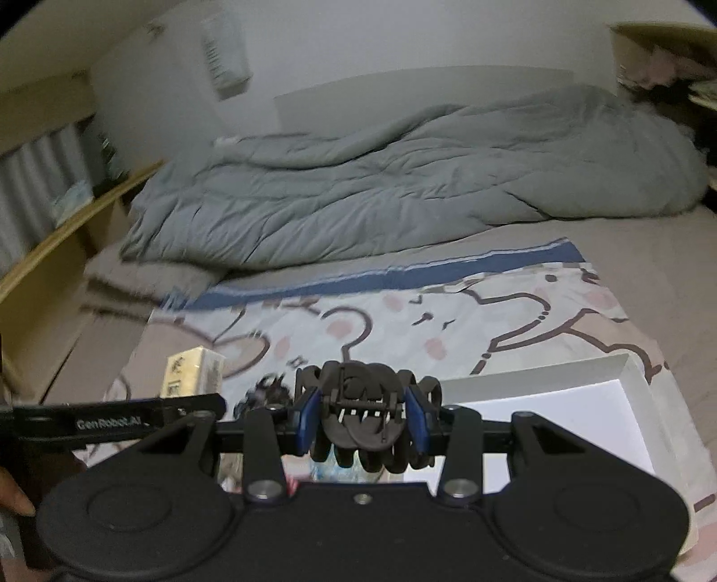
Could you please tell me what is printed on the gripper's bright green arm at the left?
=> The arm is black, not green; it reads "GenRobot.AI".
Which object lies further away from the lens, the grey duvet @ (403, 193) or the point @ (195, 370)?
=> The grey duvet
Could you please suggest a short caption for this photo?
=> A gripper at work in a bedroom
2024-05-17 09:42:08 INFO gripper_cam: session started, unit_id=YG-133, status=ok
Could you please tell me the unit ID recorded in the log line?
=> YG-133
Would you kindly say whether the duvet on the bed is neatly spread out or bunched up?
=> The duvet is bunched up in a rumpled heap towards the back of the bed.
